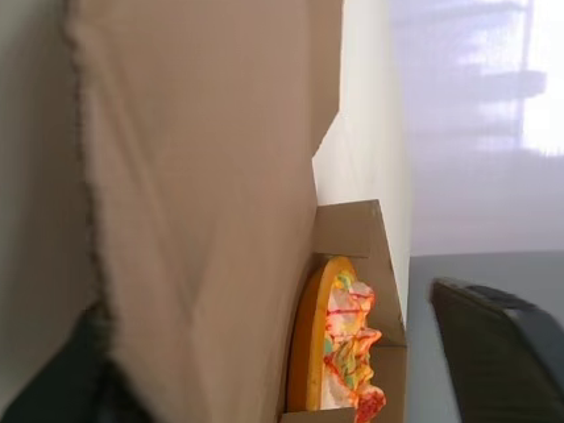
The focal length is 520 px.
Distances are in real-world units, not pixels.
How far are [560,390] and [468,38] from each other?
91.1 cm

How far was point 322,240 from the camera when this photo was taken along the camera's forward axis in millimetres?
329

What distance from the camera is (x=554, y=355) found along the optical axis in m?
0.068

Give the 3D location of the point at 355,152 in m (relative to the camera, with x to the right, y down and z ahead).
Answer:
(0.066, -0.053, 0.481)

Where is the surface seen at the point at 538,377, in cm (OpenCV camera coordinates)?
(3.3, 2.2, 6.8)

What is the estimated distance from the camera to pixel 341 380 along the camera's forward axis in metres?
0.292

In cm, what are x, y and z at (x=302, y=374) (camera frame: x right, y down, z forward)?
(1.0, 7.9, 24.8)

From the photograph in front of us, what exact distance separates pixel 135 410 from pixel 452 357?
56mm

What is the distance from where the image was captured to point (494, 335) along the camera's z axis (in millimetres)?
78

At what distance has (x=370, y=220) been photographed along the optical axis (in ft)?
1.073

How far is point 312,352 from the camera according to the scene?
10.00 inches

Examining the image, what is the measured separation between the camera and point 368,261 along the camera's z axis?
1.141 feet

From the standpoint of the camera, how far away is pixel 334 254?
32.3 centimetres

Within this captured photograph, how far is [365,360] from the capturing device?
0.322 metres
